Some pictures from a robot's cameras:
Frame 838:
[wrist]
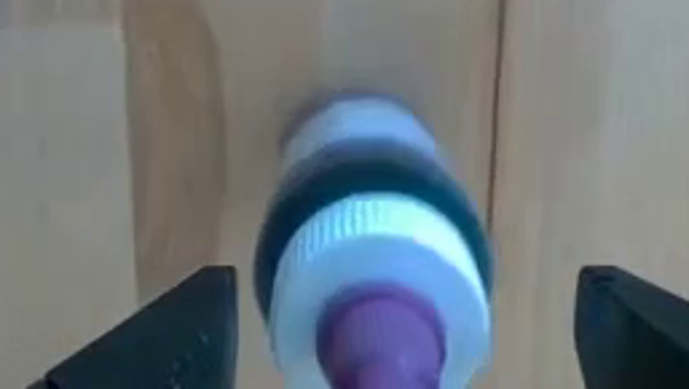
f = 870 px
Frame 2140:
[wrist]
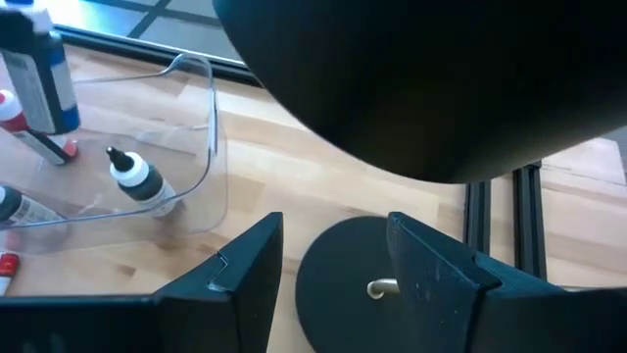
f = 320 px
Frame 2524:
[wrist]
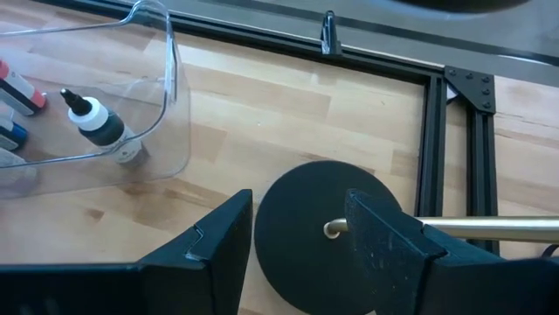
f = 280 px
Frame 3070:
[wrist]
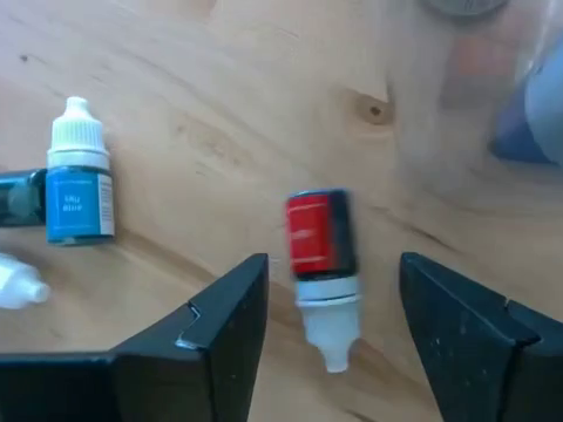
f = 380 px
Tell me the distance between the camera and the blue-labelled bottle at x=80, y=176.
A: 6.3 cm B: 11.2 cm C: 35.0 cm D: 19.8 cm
B
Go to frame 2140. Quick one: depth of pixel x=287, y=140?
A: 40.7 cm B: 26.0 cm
A
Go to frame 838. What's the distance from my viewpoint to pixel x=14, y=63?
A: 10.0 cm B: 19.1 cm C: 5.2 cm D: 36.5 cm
B
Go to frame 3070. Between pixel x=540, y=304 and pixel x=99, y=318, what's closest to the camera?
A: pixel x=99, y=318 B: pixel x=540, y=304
B
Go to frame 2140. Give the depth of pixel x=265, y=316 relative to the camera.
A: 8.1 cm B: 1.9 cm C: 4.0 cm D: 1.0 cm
A
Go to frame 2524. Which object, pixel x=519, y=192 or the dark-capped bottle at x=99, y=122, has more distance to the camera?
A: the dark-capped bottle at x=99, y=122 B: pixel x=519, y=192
B
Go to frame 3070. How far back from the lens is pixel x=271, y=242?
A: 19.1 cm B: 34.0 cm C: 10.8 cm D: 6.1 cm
C
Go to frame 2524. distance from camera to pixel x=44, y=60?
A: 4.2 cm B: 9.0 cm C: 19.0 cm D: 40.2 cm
D
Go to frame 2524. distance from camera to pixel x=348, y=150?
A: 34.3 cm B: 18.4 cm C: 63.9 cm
A
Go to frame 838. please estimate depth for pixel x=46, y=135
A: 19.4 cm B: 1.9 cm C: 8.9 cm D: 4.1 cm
A
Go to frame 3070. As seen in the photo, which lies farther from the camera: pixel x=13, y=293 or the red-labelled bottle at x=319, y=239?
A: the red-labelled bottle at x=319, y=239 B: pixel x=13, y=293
B
